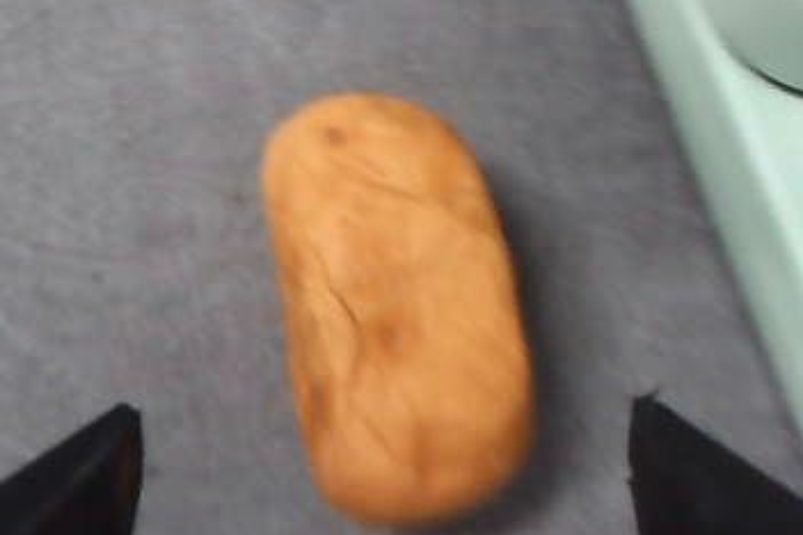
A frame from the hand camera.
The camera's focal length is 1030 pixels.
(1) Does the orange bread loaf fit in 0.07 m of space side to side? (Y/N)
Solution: Y.
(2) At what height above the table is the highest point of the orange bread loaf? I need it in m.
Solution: Roughly 0.048 m.
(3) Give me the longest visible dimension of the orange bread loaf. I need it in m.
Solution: Roughly 0.090 m.
